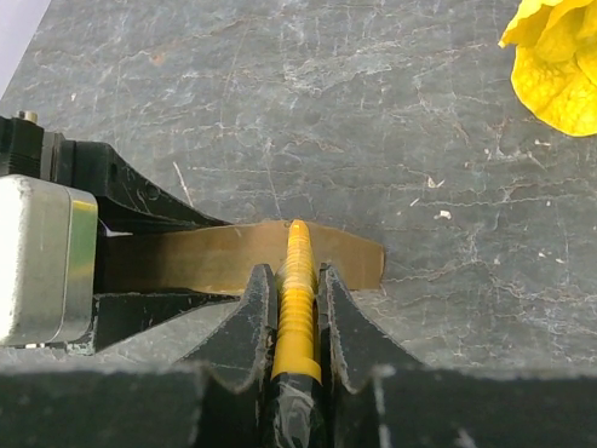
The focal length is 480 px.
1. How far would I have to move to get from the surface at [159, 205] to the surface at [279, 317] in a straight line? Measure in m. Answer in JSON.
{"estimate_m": 0.131}
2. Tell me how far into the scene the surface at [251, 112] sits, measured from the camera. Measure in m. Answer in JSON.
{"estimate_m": 0.421}
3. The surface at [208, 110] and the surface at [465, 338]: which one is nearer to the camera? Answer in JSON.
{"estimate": "surface at [465, 338]"}
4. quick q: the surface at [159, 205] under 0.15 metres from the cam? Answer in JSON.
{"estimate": false}
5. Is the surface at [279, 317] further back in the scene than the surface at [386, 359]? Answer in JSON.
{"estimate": true}
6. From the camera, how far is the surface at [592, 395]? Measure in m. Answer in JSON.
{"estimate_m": 0.033}
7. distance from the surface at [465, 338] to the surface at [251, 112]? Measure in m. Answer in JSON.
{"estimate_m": 0.259}
